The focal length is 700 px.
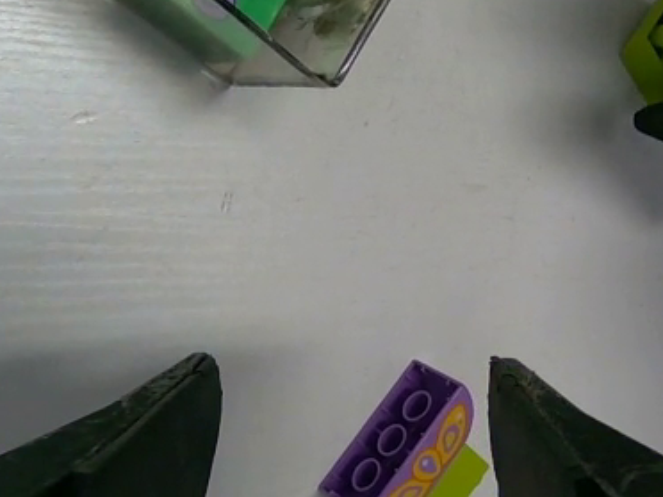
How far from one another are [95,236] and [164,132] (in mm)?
37

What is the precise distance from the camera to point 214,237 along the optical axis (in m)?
0.23

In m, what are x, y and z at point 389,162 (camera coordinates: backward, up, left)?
(-0.258, 0.031, -0.021)

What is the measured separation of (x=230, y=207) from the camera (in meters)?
0.23

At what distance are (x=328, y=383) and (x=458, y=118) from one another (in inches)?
4.45

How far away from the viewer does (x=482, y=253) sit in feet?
0.94

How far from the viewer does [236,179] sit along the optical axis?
0.23m

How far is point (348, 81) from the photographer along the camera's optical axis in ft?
0.80

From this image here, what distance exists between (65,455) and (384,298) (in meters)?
0.18

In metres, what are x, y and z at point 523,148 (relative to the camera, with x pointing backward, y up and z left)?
(-0.289, 0.041, -0.080)

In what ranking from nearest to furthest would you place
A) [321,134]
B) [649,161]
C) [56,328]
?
[56,328] < [321,134] < [649,161]

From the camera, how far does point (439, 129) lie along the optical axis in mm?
267

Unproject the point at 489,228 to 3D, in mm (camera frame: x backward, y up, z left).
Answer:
(-288, 8, -65)

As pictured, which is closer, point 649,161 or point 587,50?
point 587,50

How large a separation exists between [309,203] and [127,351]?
7.7 centimetres

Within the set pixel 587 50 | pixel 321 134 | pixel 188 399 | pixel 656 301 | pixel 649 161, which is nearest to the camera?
pixel 188 399

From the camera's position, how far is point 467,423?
10.17 inches

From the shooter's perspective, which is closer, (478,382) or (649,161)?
(478,382)

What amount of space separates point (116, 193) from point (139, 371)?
0.06m

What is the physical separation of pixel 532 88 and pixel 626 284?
11.7 centimetres

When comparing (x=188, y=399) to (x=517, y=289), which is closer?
(x=188, y=399)

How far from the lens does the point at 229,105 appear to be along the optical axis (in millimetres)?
226

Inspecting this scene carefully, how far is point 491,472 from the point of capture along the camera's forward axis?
1.040 ft
